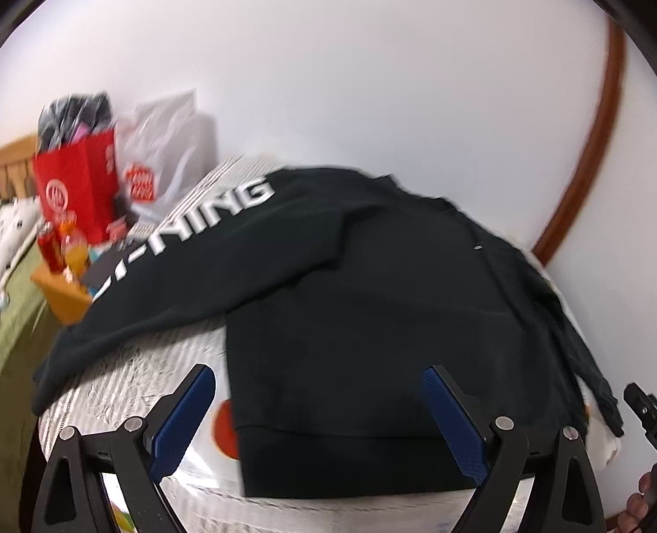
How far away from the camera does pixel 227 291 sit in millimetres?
250

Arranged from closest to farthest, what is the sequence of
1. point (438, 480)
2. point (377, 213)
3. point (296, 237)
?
point (438, 480), point (296, 237), point (377, 213)

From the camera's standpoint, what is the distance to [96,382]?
0.496ft

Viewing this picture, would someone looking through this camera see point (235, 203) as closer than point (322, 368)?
No

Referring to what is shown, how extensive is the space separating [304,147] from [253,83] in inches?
7.97

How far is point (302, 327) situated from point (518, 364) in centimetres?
27.9

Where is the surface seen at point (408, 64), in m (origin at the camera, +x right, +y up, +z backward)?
(0.177, 0.448, -0.452)

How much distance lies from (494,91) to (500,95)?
0.02 metres

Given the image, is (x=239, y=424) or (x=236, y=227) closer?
(x=239, y=424)

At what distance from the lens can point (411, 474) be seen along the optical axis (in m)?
0.16

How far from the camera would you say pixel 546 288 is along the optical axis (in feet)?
1.32

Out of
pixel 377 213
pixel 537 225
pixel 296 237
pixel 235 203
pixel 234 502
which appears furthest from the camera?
pixel 537 225

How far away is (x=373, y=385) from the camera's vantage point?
218mm

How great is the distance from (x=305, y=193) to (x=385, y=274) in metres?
0.20

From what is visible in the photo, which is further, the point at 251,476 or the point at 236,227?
the point at 236,227

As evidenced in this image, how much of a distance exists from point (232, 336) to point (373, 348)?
0.13 metres

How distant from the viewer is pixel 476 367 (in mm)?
252

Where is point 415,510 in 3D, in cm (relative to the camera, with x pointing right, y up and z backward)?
(7.3, -19.1, -14.1)

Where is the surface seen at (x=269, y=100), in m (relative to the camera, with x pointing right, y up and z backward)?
(-0.128, 0.379, -0.520)

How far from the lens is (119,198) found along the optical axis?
0.49m

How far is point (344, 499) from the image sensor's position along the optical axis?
14.3 cm

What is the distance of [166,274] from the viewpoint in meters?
0.26

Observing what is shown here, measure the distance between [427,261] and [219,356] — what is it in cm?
32.3
